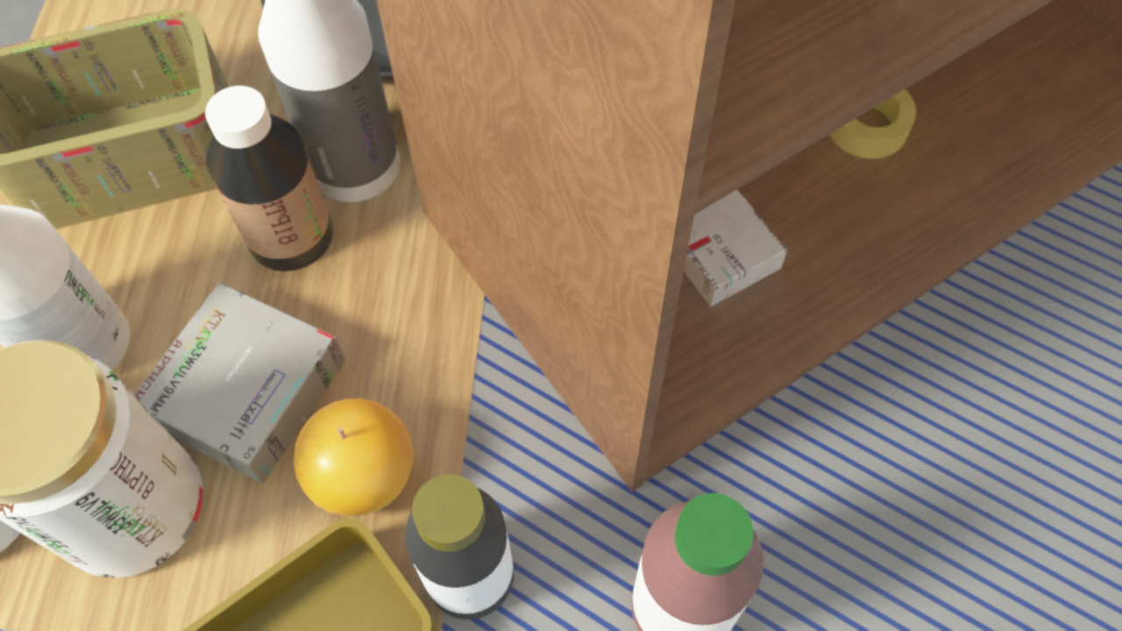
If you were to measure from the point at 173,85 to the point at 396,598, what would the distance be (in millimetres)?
373

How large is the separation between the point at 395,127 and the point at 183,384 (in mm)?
220

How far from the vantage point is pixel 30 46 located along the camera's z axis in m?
0.622

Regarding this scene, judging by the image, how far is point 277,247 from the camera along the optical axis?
1.968 feet

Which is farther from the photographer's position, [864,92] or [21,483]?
[21,483]

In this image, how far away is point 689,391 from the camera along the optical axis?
57.7 centimetres

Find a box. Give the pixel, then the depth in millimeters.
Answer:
(730, 249), 594 millimeters

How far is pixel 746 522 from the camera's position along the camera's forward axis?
1.345 feet

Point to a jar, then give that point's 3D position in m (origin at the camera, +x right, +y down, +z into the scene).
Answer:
(89, 464), at (-0.200, 0.063, 0.440)

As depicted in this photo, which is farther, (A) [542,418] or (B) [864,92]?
(A) [542,418]

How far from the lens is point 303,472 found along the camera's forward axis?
0.517 m

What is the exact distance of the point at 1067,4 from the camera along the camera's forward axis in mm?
711

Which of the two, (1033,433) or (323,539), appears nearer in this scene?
(323,539)

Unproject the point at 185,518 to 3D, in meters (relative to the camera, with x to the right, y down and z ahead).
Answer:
(-0.193, 0.104, 0.531)

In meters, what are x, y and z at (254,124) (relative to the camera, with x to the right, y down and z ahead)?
(-0.156, -0.097, 0.527)

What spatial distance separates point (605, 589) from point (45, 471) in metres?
0.270

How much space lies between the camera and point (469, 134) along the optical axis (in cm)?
47.0

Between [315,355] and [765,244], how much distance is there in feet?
0.858

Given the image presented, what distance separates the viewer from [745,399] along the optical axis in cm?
57.4
